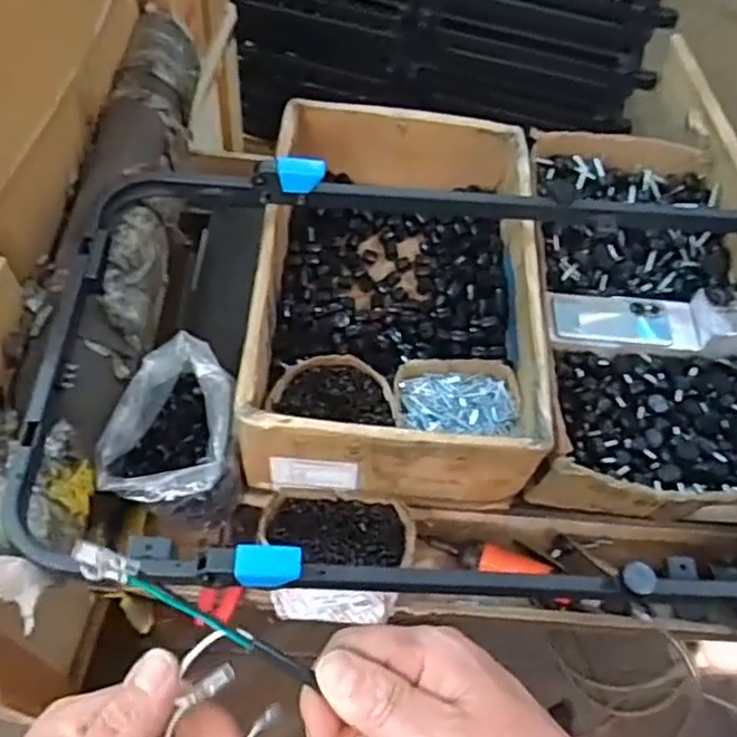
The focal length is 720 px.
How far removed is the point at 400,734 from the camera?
1.015 feet

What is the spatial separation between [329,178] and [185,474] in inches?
22.22

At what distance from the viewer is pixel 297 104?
3.356ft

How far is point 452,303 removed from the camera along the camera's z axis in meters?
1.05

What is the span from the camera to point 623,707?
1404 mm

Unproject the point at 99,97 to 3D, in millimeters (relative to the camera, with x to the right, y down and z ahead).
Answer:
(-365, -368, 982)

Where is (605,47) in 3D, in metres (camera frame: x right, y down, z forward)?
(0.549, -0.742, 1.672)

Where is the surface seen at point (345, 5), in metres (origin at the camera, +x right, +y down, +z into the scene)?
(-0.056, -0.893, 1.776)

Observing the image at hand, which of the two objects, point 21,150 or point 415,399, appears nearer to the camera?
point 21,150

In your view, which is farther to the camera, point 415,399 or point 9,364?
point 415,399

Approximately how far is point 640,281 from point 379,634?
88.9 cm

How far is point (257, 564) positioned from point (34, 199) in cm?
52.3

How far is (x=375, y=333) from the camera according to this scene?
3.240 ft

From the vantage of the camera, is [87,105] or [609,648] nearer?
[87,105]

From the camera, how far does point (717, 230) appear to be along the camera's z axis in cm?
111.2

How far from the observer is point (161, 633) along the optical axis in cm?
89.7

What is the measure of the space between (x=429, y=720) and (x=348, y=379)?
0.63 m

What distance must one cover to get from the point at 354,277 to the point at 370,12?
970 mm

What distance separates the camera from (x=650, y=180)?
1.19m

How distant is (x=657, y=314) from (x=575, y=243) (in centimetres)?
16.7

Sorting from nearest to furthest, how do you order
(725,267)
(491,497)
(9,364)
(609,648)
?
(9,364)
(491,497)
(725,267)
(609,648)

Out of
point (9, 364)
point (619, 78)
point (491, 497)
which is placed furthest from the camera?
point (619, 78)

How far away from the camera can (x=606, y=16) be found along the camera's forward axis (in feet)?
5.31
